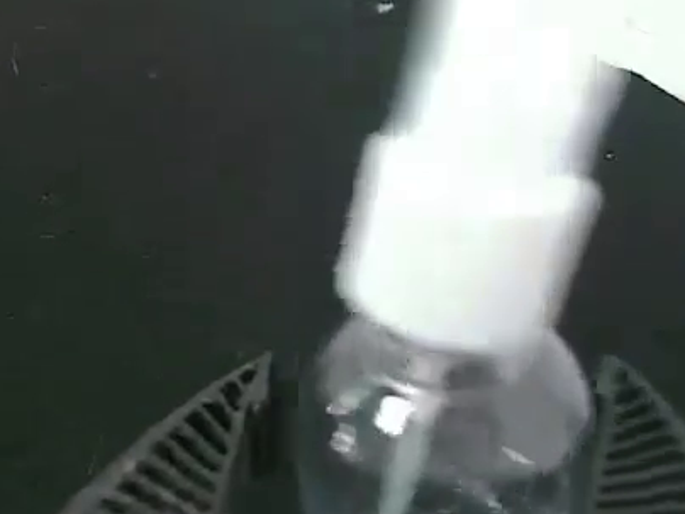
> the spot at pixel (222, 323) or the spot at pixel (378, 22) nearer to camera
the spot at pixel (222, 323)
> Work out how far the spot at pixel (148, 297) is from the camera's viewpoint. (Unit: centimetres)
21.6 centimetres
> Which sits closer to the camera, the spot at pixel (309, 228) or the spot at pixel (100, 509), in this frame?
the spot at pixel (100, 509)
